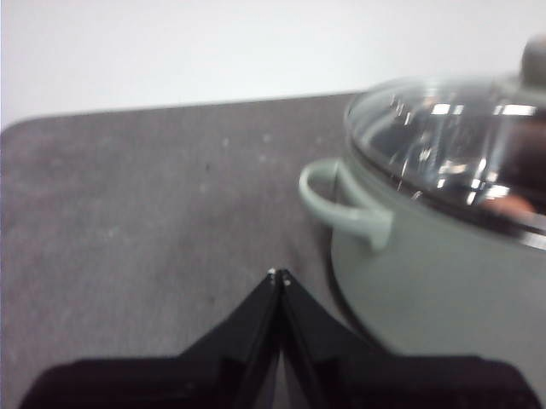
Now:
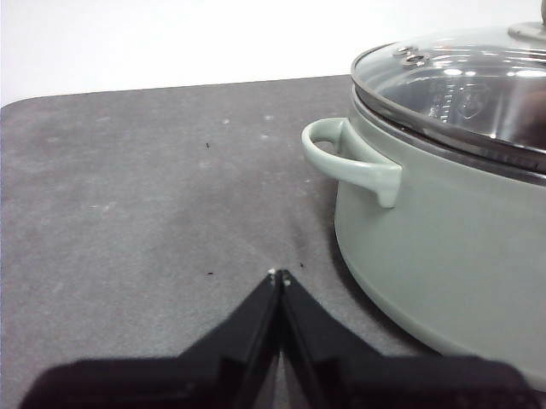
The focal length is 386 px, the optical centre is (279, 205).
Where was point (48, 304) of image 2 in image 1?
[56, 332]
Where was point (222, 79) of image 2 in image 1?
[221, 98]
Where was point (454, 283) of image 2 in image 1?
[441, 319]
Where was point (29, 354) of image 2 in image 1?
hidden
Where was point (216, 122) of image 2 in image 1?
[216, 143]
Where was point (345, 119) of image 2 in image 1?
[340, 160]
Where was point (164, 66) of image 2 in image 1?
[164, 86]
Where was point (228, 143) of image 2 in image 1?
[227, 165]
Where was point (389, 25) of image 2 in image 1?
[384, 45]
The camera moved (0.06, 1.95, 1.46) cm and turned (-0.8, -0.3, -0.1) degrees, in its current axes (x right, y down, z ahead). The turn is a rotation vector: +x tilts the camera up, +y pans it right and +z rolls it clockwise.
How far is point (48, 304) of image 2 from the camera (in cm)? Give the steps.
Match in image 1: (56, 332)
Lens distortion: small
Without the rotation = (56, 332) rotated by (0.8, 0.3, 0.1) degrees = (59, 325)
Parallax in y = 325 - 304 = 21 px
Pixels from centre = 325 - 205 = 120 px
Depth = (focal length · move down - pixels from centre · move ahead) / parallax = (386 · 1.95 - 120 · 1.46) / 21 = (752.7 - 175.2) / 21 = 577.5 / 21 = 27.5 cm
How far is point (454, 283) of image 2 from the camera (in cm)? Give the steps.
Match in image 1: (441, 319)
Lens distortion: small
Without the rotation = (441, 319) rotated by (0.8, 0.3, 0.1) degrees = (443, 314)
Parallax in y = 314 - 283 = 31 px
Pixels from centre = 314 - 205 = 109 px
Depth = (focal length · move down - pixels from centre · move ahead) / parallax = (386 · 1.95 - 109 · 1.46) / 31 = (752.7 - 159.14) / 31 = 593.56 / 31 = 19.1 cm
